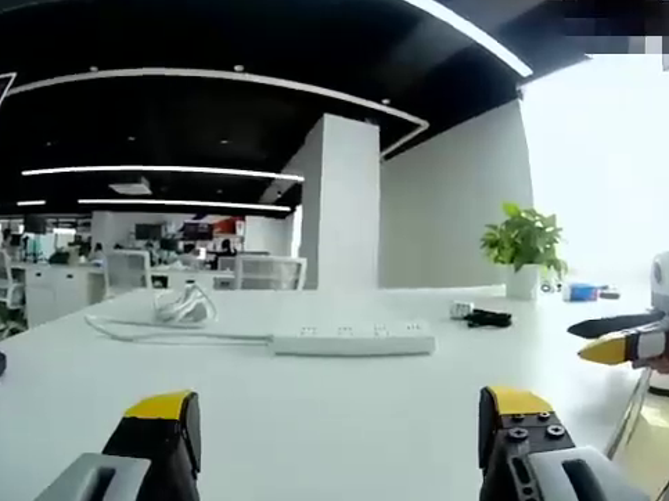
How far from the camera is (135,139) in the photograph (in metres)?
3.314

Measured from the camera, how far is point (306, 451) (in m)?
0.142

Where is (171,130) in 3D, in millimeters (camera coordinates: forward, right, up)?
(3345, -2241, 1664)

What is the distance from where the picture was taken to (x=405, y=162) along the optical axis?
3.816 m

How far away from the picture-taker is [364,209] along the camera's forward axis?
3164 millimetres

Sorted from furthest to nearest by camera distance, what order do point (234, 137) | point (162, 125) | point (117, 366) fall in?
point (234, 137) > point (162, 125) > point (117, 366)

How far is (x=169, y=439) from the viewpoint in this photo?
0.063 meters

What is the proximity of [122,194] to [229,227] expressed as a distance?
7.848 feet

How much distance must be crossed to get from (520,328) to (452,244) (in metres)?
2.729

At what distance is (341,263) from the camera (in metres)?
3.051

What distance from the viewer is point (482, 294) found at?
1083 millimetres

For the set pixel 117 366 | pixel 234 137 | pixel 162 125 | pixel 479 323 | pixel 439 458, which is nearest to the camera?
pixel 439 458

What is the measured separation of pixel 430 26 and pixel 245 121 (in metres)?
2.483

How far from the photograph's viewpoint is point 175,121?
312.8 centimetres

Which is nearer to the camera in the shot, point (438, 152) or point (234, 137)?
point (438, 152)

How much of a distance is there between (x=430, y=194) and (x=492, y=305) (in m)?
2.786

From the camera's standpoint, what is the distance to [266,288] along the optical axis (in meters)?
1.780

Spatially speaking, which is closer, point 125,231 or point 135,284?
point 135,284

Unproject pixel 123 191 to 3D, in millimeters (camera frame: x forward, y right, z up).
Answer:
(4421, -3966, 1142)

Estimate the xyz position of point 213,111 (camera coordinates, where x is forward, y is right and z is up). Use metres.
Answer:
(3.070, -1.460, 1.702)

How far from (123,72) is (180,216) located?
3305mm

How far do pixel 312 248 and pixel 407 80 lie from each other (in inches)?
80.08

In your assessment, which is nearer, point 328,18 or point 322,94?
point 328,18
